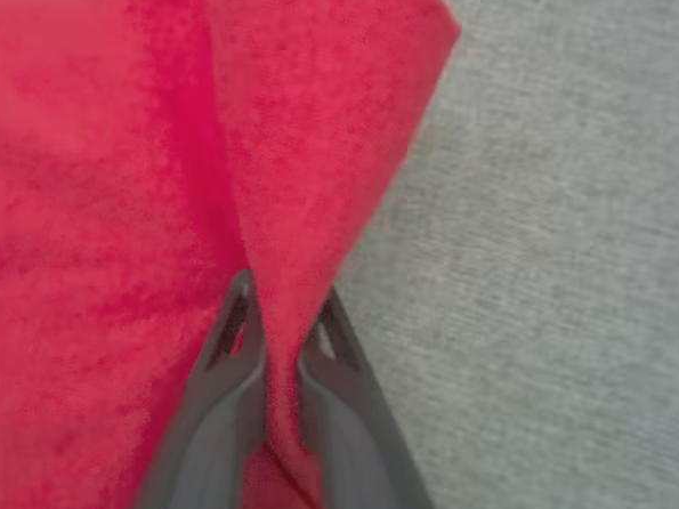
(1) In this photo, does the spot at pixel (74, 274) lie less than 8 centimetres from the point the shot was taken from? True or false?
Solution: False.
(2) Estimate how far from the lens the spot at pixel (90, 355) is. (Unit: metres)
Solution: 0.10 metres, roughly.
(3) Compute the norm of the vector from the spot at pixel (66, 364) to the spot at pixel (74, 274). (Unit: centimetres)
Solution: Close to 2 centimetres.
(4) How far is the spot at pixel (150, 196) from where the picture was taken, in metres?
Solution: It's 0.11 metres away.
